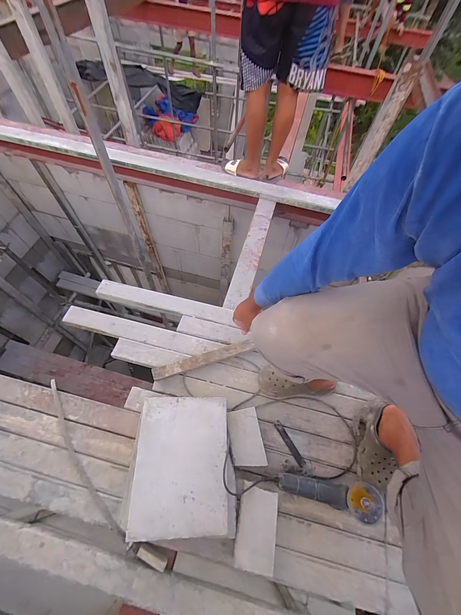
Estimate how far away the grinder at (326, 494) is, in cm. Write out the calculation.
Opposite edges: (279, 475), (382, 516)
Physical size ≈ 33.4 cm
Apparent size = √((382 - 279)² + (516 - 475)²) = 111 px
Focal length ≈ 260 px
Distance from the camera = focal length · physical size / apparent size = 260 · 33.4 / 111 = 78.2 cm
